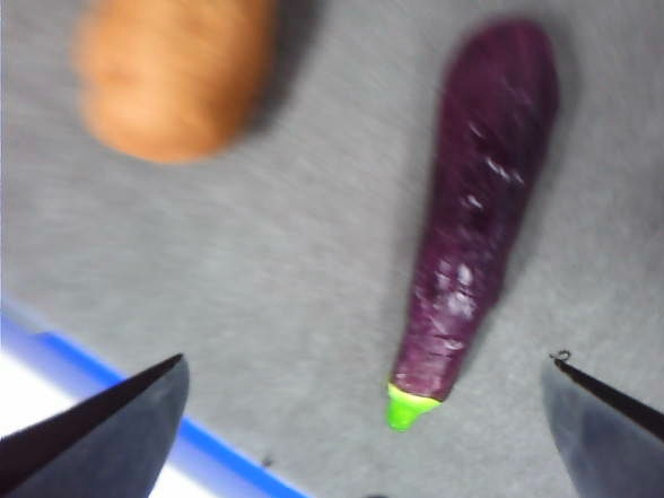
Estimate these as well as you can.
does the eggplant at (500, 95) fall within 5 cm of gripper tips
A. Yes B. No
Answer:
B
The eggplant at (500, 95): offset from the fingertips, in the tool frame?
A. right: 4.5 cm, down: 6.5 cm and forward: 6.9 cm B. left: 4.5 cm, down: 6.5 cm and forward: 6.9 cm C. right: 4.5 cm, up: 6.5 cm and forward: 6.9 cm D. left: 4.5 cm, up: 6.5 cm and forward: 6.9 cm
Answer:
C
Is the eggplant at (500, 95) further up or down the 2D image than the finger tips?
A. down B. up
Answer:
B
